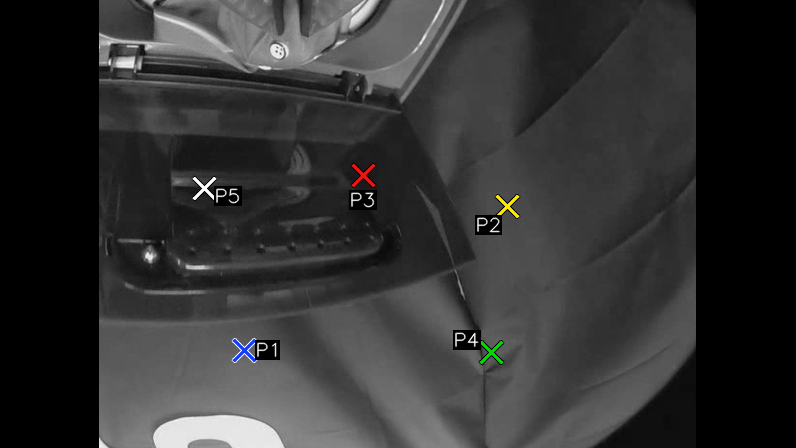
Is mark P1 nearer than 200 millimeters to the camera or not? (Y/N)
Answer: N.
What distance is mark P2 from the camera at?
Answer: It's about 683 millimeters away.
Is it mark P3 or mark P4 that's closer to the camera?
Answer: Mark P3 is closest.
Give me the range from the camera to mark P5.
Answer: Somewhere near 177 millimeters.
